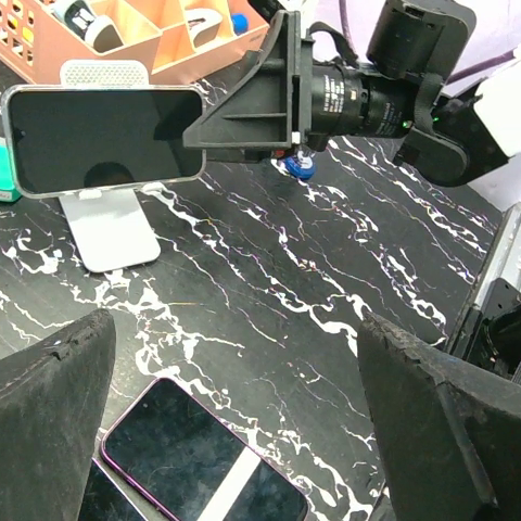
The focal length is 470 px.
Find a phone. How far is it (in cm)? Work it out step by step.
Pixel: (96, 138)
Edge pixels: (101, 89), (105, 188)
Size in the image = sqrt((105 - 101)**2 + (188 - 89)**2) = 99 px
Physical size ~ 7.2 cm
Depth = focal length * physical size / size in the image = 470 * 7.2 / 99 = 34.2 cm
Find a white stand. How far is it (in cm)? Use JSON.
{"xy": [114, 238], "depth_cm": 39.7}
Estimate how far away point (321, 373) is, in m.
0.41
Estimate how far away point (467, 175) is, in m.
0.39
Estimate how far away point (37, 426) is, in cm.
9.3
